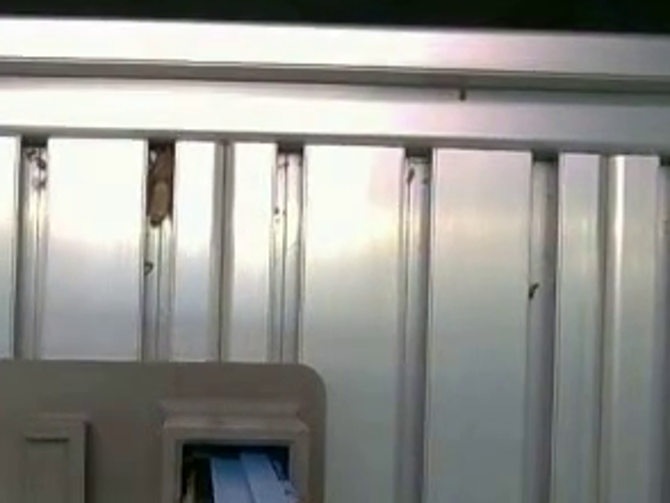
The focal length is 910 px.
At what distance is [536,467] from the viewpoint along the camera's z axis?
0.29 metres

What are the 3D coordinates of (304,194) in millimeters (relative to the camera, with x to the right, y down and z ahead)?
(-10, -18, 285)

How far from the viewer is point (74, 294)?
0.27 meters

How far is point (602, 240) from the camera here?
0.30 meters

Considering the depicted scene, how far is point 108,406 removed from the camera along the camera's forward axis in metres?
0.26

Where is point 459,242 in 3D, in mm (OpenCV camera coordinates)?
(38, -3, 290)

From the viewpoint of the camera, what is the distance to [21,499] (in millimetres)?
256

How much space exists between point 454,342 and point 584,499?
0.208ft

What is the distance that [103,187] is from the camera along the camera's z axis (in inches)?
10.85

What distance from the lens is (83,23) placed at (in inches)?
10.93

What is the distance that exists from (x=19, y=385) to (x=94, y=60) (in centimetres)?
10.3

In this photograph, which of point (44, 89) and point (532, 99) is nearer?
point (44, 89)

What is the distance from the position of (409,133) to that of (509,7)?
0.93 meters

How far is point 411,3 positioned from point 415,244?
90.6 cm

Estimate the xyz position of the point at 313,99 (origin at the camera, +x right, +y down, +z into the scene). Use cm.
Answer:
(-0.7, -4.7, 28.7)

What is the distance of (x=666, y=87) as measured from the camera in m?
0.30

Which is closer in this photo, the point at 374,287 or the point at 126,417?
the point at 126,417

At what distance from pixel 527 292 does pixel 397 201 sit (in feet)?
0.16

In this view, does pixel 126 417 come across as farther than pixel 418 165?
No

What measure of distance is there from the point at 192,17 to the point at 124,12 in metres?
0.08

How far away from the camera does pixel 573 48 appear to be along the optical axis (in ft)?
0.97
